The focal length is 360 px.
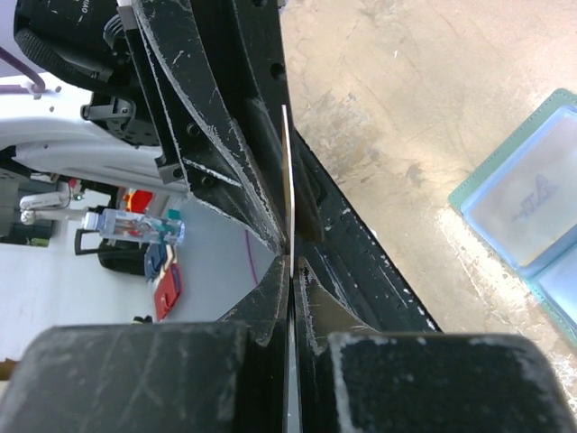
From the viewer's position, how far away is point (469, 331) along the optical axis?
0.260 meters

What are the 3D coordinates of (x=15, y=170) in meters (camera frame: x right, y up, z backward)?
(-0.323, 0.060, -0.404)

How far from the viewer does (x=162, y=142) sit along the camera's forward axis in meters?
0.193

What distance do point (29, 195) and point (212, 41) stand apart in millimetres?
1598

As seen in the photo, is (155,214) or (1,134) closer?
(1,134)

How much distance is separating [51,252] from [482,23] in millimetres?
3107

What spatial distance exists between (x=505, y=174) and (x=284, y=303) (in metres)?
0.219

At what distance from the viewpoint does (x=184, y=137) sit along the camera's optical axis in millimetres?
179

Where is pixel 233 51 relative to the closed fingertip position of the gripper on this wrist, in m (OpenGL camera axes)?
(-0.026, 0.094, -0.009)

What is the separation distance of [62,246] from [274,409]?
3.207 m

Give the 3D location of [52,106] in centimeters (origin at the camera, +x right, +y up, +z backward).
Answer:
(-21.9, 10.4, -31.6)

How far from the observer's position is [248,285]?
0.506 metres

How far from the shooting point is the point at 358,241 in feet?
1.178

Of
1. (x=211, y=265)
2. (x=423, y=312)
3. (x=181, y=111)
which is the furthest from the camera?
(x=211, y=265)

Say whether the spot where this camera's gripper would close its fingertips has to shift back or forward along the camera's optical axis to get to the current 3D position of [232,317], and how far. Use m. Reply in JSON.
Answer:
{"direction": "back", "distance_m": 0.067}

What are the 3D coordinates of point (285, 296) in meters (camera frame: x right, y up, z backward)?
(-0.003, -0.021, -0.099)

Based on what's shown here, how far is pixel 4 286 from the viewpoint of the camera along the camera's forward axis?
91.08 inches

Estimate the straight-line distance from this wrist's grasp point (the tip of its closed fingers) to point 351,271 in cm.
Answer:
22.0

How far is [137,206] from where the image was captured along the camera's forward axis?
3.855 feet

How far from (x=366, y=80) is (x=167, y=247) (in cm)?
55.6

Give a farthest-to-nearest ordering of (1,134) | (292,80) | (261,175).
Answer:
1. (292,80)
2. (1,134)
3. (261,175)

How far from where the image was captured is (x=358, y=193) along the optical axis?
37.1 centimetres

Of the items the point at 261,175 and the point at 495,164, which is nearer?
the point at 261,175

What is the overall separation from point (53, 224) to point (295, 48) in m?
3.006

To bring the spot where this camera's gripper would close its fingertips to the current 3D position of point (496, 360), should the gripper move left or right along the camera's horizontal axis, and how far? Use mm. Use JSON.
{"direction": "right", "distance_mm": 20}

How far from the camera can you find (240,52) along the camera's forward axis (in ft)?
0.513

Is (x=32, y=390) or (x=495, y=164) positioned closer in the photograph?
(x=32, y=390)
